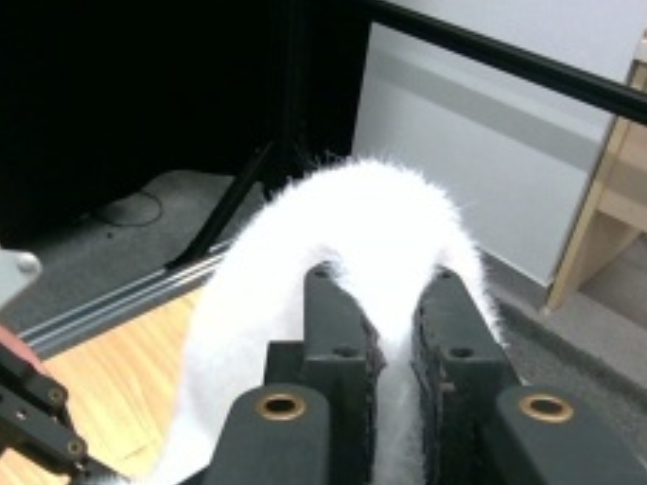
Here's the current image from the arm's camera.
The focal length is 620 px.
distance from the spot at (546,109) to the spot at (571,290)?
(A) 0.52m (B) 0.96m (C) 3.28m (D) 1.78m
A
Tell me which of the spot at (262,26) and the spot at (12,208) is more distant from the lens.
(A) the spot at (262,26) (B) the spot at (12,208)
A
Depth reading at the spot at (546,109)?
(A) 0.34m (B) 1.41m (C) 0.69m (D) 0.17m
B
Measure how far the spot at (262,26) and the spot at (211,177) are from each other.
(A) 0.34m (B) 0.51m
B
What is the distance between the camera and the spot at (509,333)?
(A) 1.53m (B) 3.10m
A
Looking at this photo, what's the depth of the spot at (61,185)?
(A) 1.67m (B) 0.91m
A
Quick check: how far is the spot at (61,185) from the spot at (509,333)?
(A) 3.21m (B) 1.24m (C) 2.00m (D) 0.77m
B
